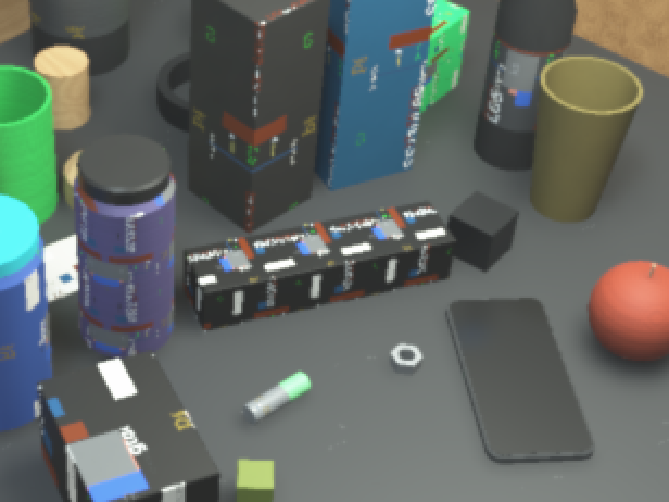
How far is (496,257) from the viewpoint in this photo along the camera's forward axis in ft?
3.650

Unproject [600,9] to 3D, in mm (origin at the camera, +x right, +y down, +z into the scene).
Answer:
(263, -239, 1469)

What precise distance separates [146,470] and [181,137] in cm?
42.4

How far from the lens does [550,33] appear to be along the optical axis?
112.2 centimetres

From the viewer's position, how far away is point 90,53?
1.246 m

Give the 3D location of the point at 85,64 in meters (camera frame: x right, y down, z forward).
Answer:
(-0.204, -0.154, 1.182)

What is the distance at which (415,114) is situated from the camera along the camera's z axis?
1.158 m

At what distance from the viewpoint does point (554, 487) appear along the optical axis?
956 mm

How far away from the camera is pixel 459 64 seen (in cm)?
127.8

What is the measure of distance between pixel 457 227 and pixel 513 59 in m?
0.144

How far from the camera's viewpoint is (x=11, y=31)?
9.209 ft

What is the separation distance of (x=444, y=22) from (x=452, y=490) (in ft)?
1.463

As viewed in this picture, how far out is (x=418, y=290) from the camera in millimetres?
1088

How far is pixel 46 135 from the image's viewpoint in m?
1.068

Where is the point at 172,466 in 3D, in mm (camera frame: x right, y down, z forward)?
(-95, 127, 849)
